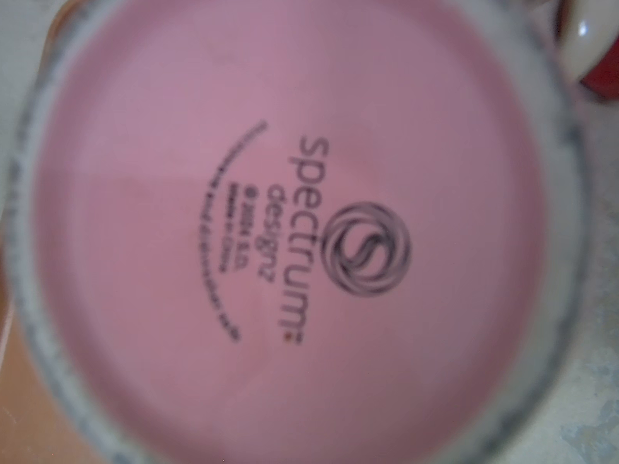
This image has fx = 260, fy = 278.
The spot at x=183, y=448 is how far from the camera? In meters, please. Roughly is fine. 0.04m
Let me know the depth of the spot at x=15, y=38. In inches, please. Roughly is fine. 6in
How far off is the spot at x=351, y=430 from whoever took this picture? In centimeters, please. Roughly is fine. 4cm
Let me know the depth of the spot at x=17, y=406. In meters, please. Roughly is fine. 0.14m
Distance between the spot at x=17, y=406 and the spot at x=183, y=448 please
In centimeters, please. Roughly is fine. 20cm
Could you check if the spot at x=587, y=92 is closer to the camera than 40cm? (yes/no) yes
